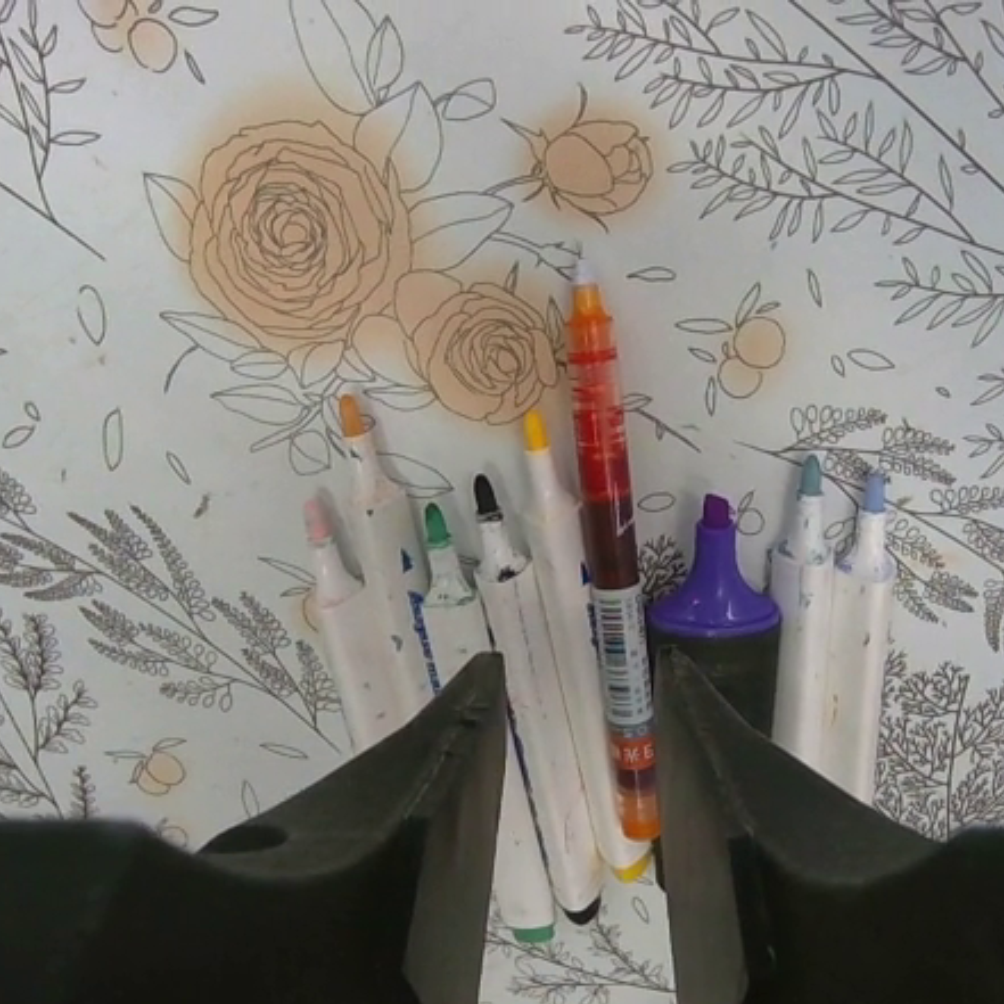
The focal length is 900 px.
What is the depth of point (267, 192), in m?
0.16
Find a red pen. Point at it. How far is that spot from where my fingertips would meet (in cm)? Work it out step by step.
Where the fingertips would meet: pixel (580, 671), depth ≈ 14.9 cm
Red pen: pixel (604, 476), depth ≈ 17.1 cm
Ahead = object depth - fingertip depth = 17.1 - 14.9 = 2.2 cm
Right of the fingertips ≈ 0.4 cm
Down from the fingertips ≈ -3.4 cm
Total distance = sqrt(ahead^2 + right^2 + down^2) = sqrt(2.2^2 + 0.4^2 + (-3.4)^2) = 4.1 cm
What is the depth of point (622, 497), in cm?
17.2
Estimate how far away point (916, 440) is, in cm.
17.9
